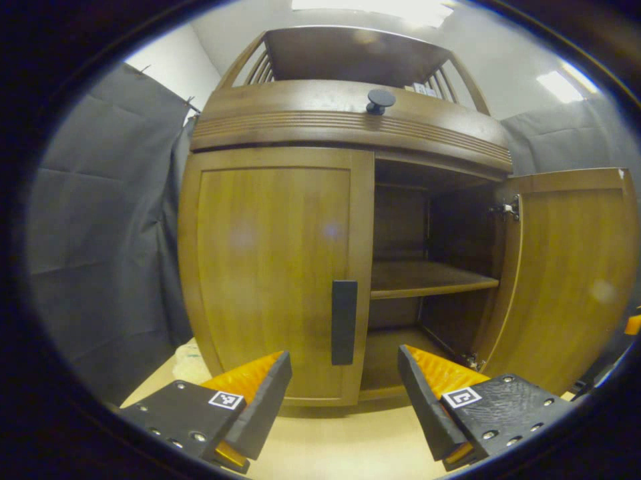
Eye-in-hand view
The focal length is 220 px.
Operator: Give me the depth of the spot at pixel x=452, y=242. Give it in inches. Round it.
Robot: 21 inches
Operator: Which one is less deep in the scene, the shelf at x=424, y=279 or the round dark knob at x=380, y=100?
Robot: The round dark knob
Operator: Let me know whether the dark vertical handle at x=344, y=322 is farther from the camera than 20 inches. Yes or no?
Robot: No
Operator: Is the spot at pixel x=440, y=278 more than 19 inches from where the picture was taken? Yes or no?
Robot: No
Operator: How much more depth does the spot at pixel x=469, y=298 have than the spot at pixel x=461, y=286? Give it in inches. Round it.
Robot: 4 inches
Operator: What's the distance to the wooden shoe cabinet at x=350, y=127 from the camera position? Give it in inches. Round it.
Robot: 12 inches
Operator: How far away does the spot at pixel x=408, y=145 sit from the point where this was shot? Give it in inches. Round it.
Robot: 12 inches
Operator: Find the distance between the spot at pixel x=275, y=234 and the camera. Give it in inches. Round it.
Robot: 12 inches
